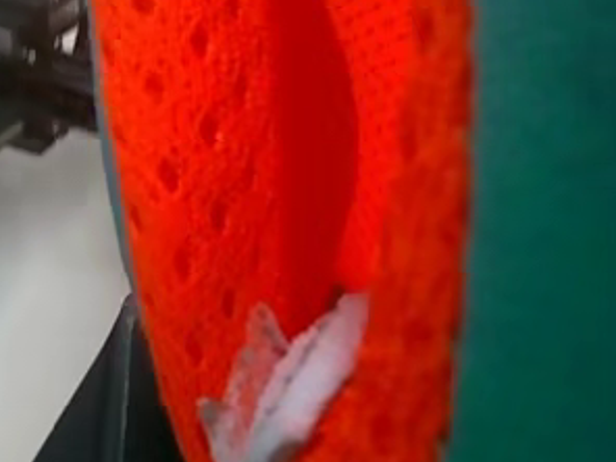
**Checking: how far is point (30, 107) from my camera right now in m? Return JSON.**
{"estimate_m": 0.263}

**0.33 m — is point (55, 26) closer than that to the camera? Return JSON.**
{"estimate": true}

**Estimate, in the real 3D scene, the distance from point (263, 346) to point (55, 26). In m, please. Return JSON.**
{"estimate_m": 0.215}

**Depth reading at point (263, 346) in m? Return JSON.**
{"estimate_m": 0.062}

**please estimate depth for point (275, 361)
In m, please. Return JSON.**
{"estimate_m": 0.061}

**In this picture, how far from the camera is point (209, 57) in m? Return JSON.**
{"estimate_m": 0.065}

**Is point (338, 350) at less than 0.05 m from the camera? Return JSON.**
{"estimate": false}

